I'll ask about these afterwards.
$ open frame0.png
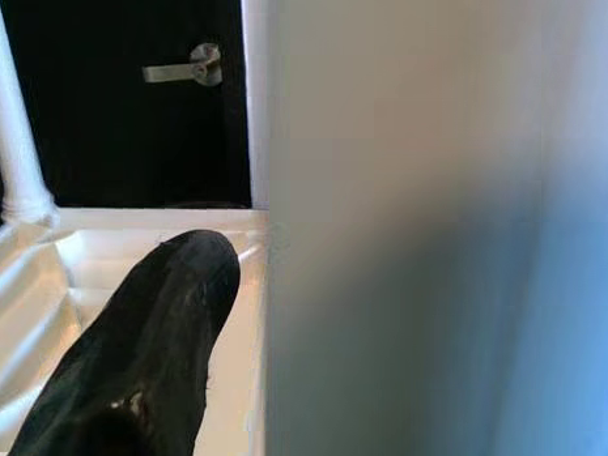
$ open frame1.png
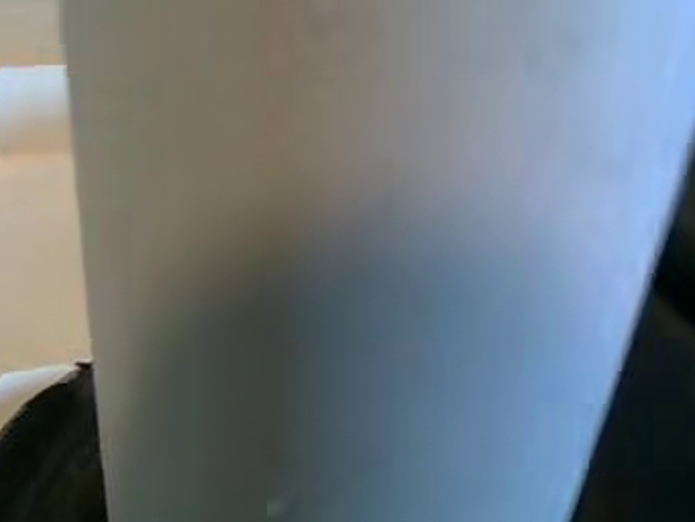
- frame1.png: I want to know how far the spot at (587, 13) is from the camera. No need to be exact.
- ~46 millimeters.
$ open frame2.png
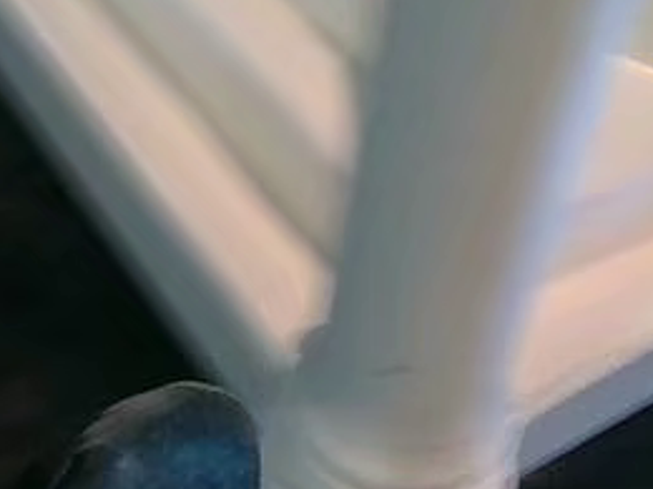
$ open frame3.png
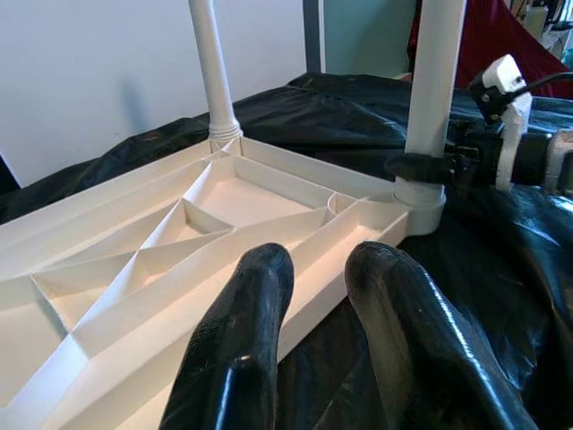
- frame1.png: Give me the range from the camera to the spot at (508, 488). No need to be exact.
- ~53 millimeters.
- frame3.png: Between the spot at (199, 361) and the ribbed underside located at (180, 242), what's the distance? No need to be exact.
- ~269 millimeters.
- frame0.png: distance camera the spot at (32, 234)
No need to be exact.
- ~552 millimeters.
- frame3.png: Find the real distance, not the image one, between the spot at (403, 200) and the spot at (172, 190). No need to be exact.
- ~275 millimeters.
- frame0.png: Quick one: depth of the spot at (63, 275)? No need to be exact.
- ~562 millimeters.
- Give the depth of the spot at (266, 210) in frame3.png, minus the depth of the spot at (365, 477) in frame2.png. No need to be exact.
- 209 millimeters.
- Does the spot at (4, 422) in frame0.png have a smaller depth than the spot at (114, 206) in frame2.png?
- No.
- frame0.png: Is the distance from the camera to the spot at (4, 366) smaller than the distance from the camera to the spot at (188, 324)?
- No.
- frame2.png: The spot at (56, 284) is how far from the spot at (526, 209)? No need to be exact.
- ~140 millimeters.
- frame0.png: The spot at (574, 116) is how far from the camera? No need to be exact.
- ~52 millimeters.
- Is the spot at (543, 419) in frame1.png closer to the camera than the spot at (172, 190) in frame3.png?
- Yes.
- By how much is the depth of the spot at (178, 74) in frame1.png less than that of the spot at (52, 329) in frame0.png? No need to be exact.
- 438 millimeters.
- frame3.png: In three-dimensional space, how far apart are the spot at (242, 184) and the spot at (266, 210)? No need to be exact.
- ~72 millimeters.
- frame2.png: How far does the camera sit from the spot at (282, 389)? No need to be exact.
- ~200 millimeters.
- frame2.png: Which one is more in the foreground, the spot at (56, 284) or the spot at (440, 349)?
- The spot at (440, 349).
